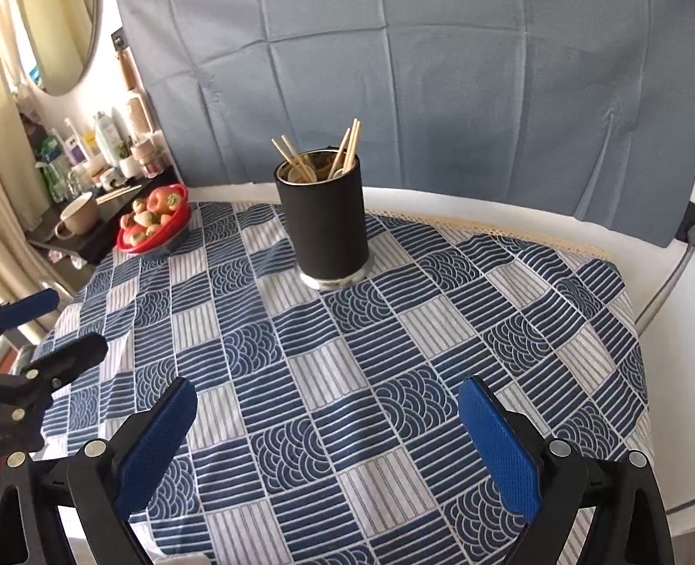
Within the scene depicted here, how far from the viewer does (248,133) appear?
1.984 ft

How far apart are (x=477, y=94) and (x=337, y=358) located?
43.6cm

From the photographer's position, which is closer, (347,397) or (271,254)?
(347,397)

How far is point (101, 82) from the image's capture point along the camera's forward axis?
56.4 cm

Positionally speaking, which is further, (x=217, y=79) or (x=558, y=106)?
(x=217, y=79)

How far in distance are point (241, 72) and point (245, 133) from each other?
140mm

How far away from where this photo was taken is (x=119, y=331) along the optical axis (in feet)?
1.449

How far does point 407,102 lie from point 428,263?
0.263 meters

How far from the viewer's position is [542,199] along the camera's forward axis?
496mm

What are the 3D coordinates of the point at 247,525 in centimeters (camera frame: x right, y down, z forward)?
(-9.5, 24.1, 24.7)

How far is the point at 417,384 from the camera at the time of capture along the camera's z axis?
0.343 metres

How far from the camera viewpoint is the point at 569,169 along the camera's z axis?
0.432m

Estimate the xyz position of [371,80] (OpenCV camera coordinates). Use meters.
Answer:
(0.044, -0.326, 0.455)

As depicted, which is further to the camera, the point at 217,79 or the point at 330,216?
the point at 217,79

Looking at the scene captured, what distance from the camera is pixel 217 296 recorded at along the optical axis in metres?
0.474

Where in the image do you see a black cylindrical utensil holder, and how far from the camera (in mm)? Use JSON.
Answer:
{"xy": [322, 221], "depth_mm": 385}

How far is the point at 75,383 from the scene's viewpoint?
372 millimetres

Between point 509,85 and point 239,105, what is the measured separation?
49.5cm
